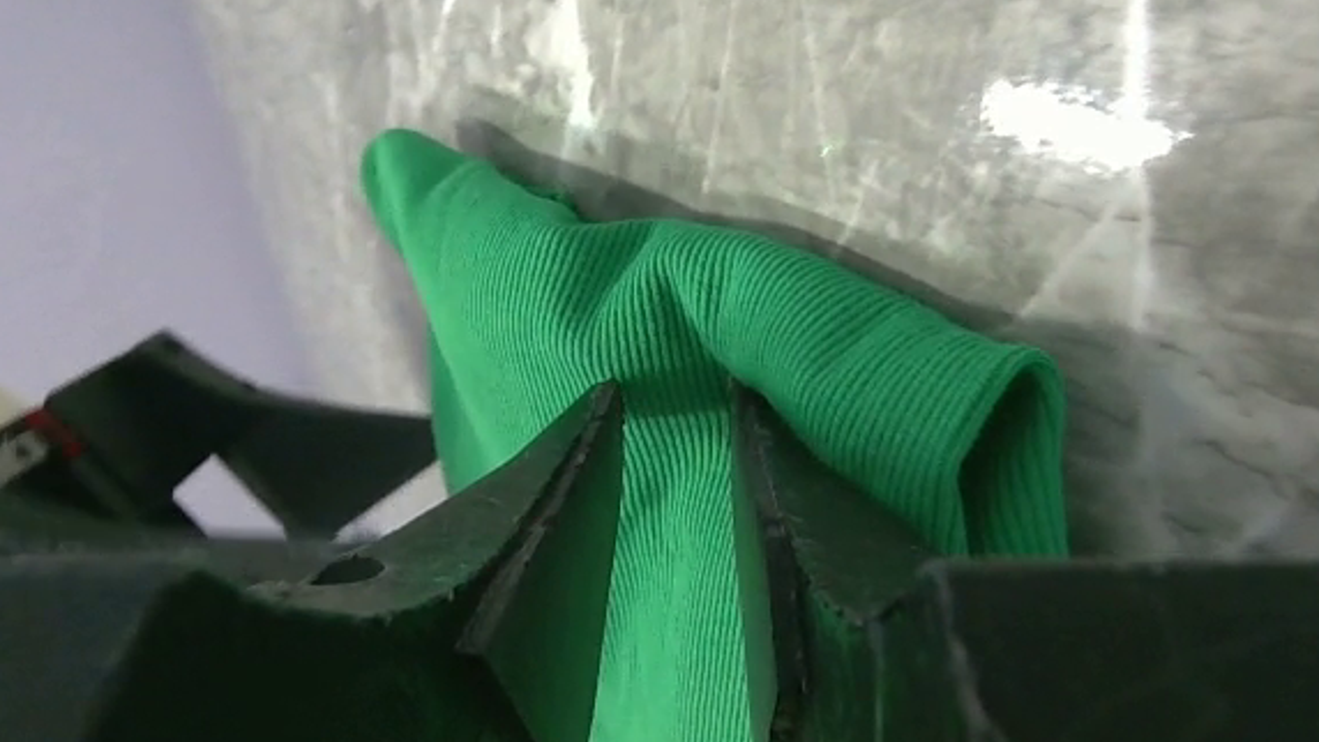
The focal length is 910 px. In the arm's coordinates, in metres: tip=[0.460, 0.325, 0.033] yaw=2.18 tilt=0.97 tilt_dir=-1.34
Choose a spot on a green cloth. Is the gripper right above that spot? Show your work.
Green cloth: at (547, 305)
Going straight down, the gripper lands at: (674, 402)
Offset right in the picture ≈ -0.025 m
Offset up in the picture ≈ 0.010 m
Picture right, in the arm's axes = (cos(yaw), sin(yaw)) = (cos(2.18), sin(2.18)) = (-0.572, 0.820)
Picture up, in the arm's axes = (-sin(yaw), cos(yaw)) = (-0.820, -0.572)
Move = offset right · picture right + offset up · picture up = -0.025 · (-0.572, 0.820) + 0.010 · (-0.820, -0.572) = (0.006, -0.026) m
Target = tip + move = (0.460, 0.325) + (0.006, -0.026) = (0.466, 0.299) m
Length of the move = √(0.006² + (-0.026)²) = 0.027 m
Lined up (within 0.02 m)? 0.027 ≥ 0.02, so no
